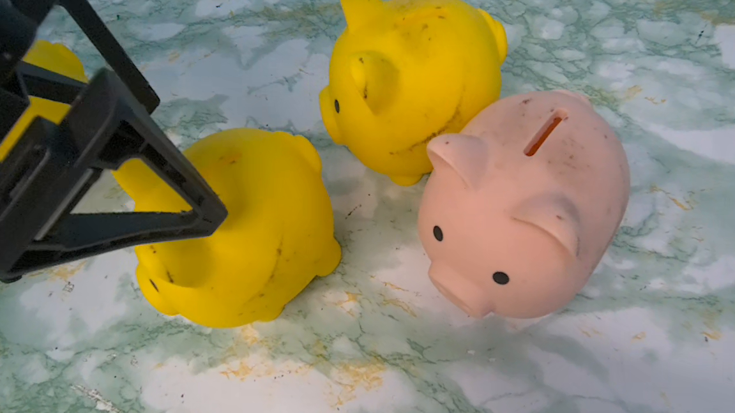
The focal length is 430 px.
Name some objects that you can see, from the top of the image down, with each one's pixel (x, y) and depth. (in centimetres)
- pink piggy bank: [520, 207], 18.7 cm
- yellow piggy bank: [276, 235], 23.0 cm

